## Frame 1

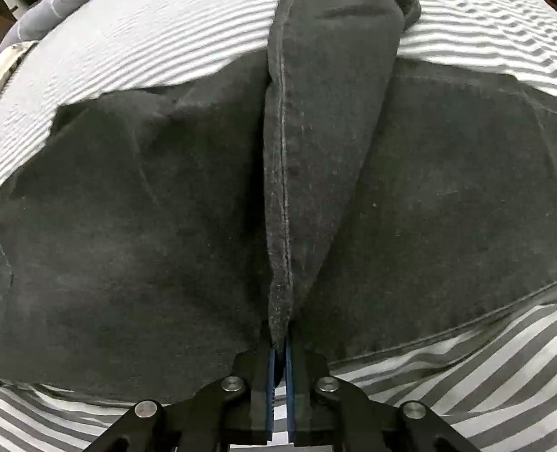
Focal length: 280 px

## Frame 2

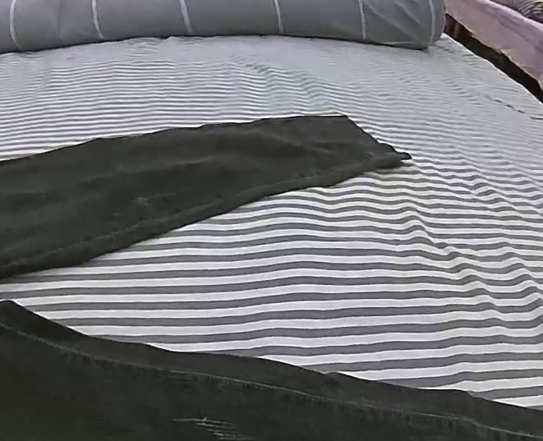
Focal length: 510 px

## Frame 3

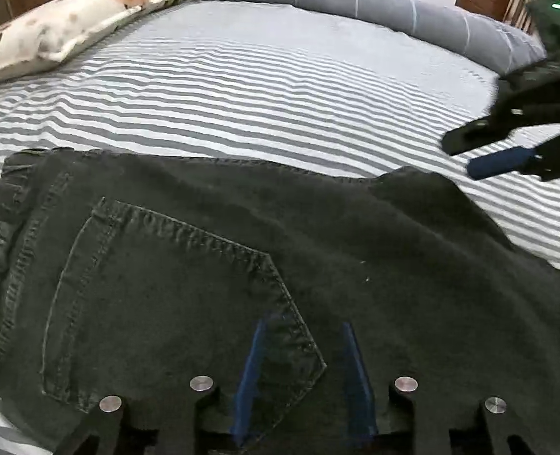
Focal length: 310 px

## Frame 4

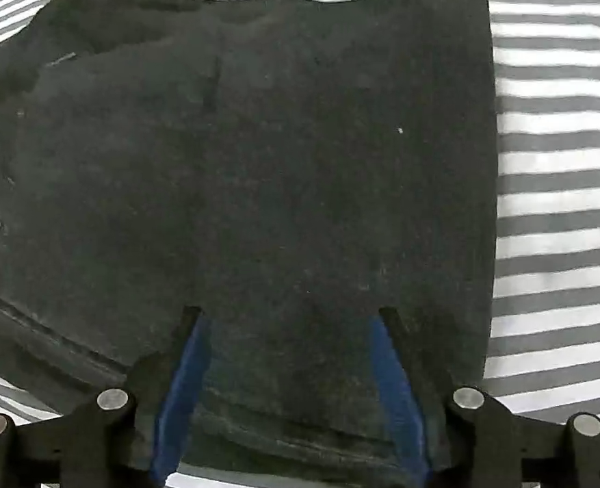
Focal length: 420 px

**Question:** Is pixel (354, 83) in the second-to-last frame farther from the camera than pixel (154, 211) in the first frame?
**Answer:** yes

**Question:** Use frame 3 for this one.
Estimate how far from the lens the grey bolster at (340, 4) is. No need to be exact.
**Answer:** 76 cm

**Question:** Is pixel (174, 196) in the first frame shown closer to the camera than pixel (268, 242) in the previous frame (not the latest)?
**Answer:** yes

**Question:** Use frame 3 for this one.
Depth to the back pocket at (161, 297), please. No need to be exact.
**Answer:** 14 cm

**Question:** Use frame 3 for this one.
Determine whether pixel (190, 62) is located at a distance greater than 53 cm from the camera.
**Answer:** no

